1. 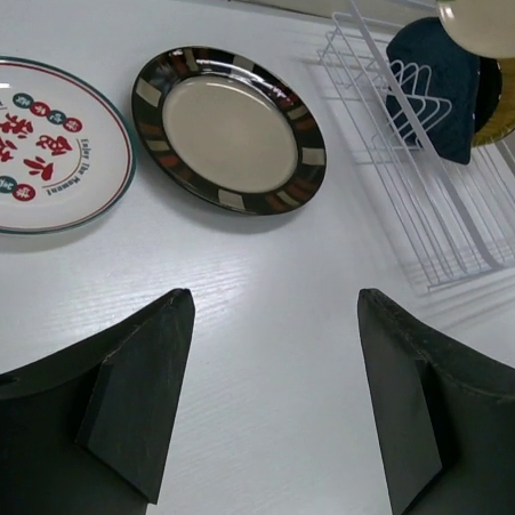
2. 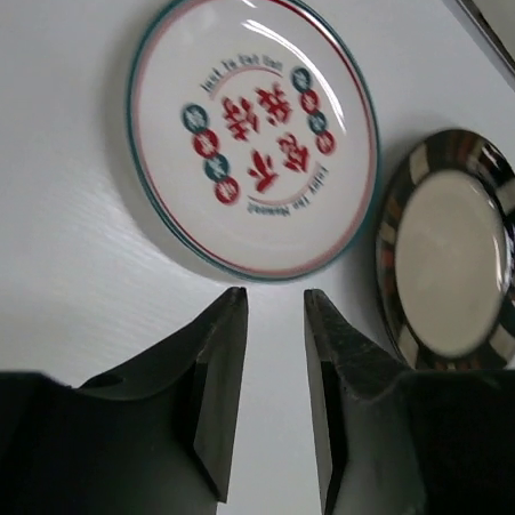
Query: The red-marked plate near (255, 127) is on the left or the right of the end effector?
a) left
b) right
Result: a
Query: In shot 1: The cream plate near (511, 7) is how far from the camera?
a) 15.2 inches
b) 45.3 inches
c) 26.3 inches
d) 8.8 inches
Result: a
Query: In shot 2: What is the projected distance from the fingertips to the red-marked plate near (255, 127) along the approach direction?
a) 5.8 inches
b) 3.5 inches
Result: a
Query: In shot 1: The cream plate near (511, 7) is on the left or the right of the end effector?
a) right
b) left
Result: a
